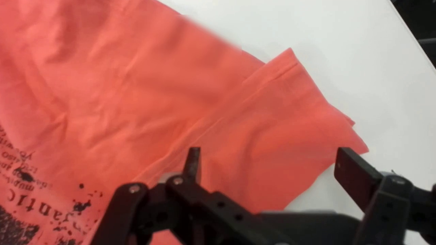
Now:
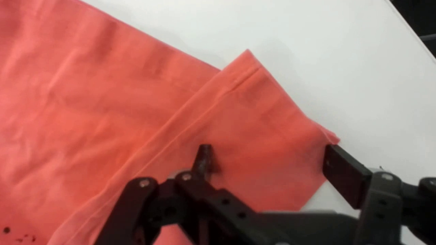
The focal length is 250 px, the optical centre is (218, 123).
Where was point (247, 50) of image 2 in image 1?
[289, 48]
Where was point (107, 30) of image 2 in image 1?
[177, 25]
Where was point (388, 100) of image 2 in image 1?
[392, 91]
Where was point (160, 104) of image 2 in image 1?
[215, 87]
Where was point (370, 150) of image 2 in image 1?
[375, 131]
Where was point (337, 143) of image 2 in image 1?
[352, 126]
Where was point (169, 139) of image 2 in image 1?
[221, 114]
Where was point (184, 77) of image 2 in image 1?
[236, 66]
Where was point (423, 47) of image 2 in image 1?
[421, 51]
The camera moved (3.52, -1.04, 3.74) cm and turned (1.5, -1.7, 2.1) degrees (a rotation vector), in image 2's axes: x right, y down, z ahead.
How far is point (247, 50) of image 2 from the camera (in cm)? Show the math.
Same point in image 1: (289, 48)
Lens distortion: small
With the camera's turn undone = (289, 48) rotated by (-1.5, 1.7, -2.1) degrees = (294, 52)
Disparity in x = 294 - 247 = 47 px
Pixels from centre = 294 - 218 = 76 px
Depth = (focal length * move right - pixels from centre * move ahead) / disparity = (250 * 3.52 - 76 * 3.74) / 47 = (880 - 284.24) / 47 = 595.76 / 47 = 12.7 cm
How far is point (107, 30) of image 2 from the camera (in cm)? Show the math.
Same point in image 1: (177, 25)
Lens distortion: small
With the camera's turn undone = (177, 25) rotated by (-1.5, 1.7, -2.1) degrees = (182, 34)
Disparity in x = 182 - 107 = 75 px
Pixels from centre = 182 - 218 = -36 px
Depth = (focal length * move right - pixels from centre * move ahead) / disparity = (250 * 3.52 - (-36) * 3.74) / 75 = (880 - (-134.64)) / 75 = 1014.64 / 75 = 13.5 cm
